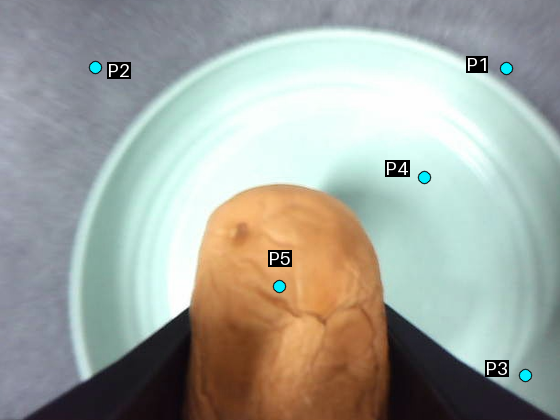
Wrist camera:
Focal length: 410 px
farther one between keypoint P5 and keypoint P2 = Keypoint P2.
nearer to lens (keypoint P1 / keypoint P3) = Keypoint P3.
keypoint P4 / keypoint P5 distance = 107 mm.
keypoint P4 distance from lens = 172 mm.
